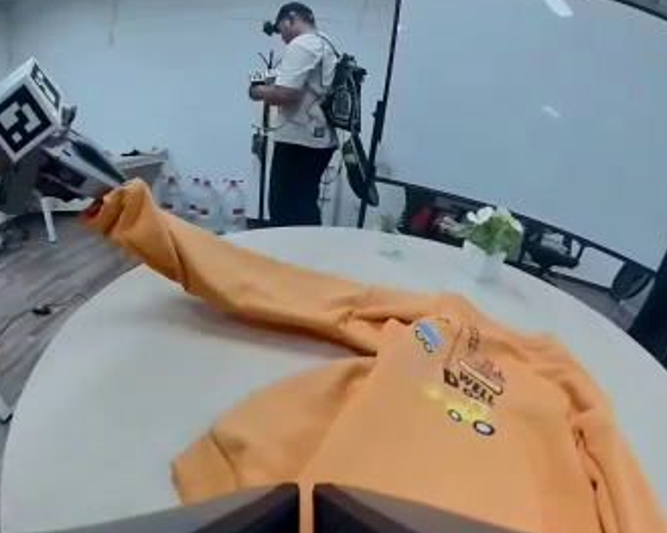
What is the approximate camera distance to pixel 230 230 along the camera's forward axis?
122.80 inches

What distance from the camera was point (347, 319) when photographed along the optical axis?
13.87 inches

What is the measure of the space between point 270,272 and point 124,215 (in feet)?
0.648

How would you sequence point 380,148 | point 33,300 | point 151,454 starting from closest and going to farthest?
point 151,454
point 380,148
point 33,300

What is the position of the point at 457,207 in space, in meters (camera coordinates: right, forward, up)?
(0.956, 2.368, 0.477)

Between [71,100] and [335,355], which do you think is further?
[71,100]

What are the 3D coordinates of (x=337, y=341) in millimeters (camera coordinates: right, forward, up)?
(5, 341, -85)

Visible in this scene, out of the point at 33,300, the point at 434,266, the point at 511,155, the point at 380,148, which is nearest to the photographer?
the point at 434,266

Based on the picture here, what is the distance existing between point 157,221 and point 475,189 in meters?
1.132

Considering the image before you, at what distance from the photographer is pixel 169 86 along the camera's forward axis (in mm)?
2845

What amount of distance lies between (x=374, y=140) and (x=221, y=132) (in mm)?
2291

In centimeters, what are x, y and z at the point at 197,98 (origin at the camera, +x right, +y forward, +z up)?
(-132.4, 288.5, 176.6)

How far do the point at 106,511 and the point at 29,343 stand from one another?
1831mm

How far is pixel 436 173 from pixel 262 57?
2467 mm

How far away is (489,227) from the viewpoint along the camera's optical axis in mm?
580

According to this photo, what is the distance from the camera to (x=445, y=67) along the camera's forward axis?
1080 mm

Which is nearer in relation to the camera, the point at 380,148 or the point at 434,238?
the point at 380,148

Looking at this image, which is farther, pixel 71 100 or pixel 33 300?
pixel 71 100

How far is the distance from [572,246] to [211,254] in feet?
11.202

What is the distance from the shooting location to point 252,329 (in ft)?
1.123

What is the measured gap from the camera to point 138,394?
22.4 cm

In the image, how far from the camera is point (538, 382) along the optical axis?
29.0 centimetres

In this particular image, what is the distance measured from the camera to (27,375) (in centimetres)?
97.8
